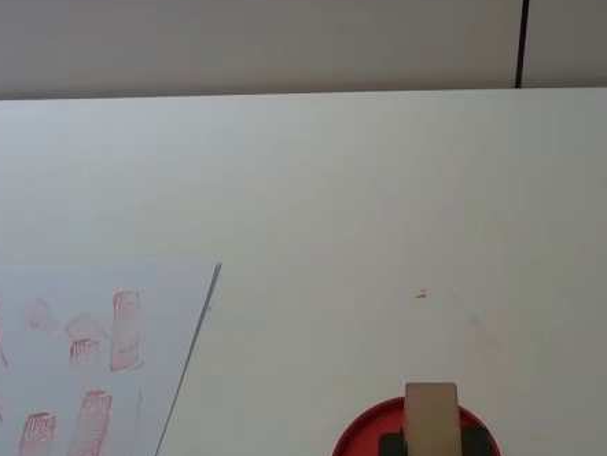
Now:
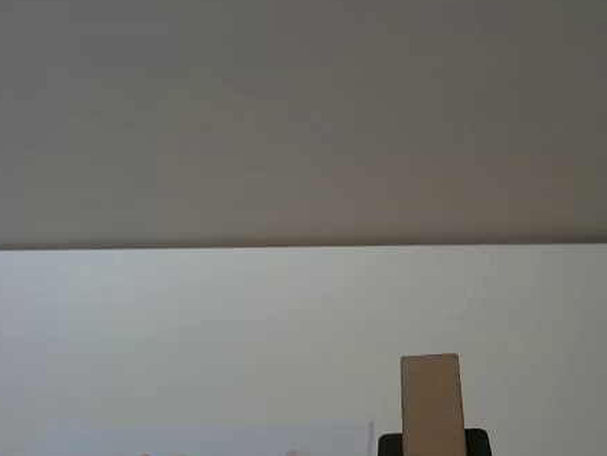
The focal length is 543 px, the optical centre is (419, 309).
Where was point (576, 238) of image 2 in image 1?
[454, 83]
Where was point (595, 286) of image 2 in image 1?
[466, 123]
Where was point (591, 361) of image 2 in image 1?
[449, 190]
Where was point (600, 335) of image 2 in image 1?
[463, 166]
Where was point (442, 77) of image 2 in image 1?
out of view
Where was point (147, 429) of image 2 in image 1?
out of view
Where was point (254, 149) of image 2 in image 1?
out of view
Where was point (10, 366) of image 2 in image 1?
out of view
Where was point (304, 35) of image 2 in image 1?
out of view
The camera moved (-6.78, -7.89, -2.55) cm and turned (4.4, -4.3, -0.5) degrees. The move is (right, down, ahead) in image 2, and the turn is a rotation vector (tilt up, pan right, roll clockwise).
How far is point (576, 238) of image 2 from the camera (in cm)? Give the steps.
In image 1: (454, 83)
Lens distortion: small
Without the rotation = (454, 83) rotated by (-4.4, 4.3, 0.5) degrees = (495, 129)
Parallax in y = 129 - 238 = -109 px
Pixels from centre = 129 - 309 = -180 px
Depth = (focal length * move down - pixels from centre * move ahead) / parallax = (543 * (-7.89) - (-180) * (-2.55)) / (-109) = (-4284.27 - 459) / (-109) = -4743.27 / (-109) = 43.5 cm
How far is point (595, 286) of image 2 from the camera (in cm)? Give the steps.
In image 1: (466, 123)
Lens distortion: small
Without the rotation = (466, 123) rotated by (-4.4, 4.3, 0.5) degrees = (507, 168)
Parallax in y = 168 - 286 = -118 px
Pixels from centre = 168 - 309 = -141 px
Depth = (focal length * move down - pixels from centre * move ahead) / parallax = (543 * (-7.89) - (-141) * (-2.55)) / (-118) = (-4284.27 - 359.55) / (-118) = -4643.82 / (-118) = 39.4 cm
